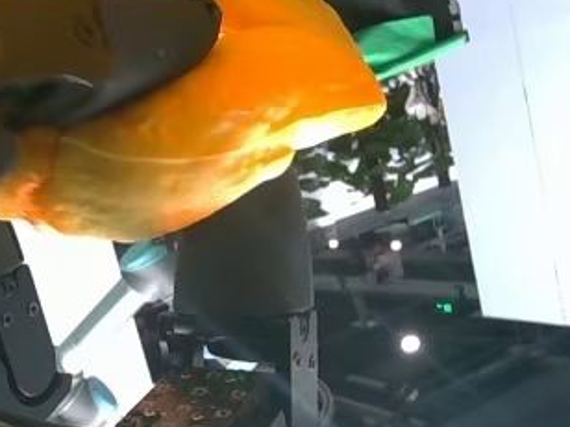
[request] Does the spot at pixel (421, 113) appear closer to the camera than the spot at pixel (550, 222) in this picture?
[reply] no
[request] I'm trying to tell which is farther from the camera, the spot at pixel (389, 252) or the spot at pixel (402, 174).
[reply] spot at pixel (389, 252)
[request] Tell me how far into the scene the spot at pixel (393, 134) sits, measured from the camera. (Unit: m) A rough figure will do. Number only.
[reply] 4.5
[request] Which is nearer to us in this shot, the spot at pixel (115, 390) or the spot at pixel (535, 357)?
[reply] spot at pixel (115, 390)
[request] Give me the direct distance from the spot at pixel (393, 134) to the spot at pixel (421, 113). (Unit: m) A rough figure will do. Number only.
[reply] 1.1
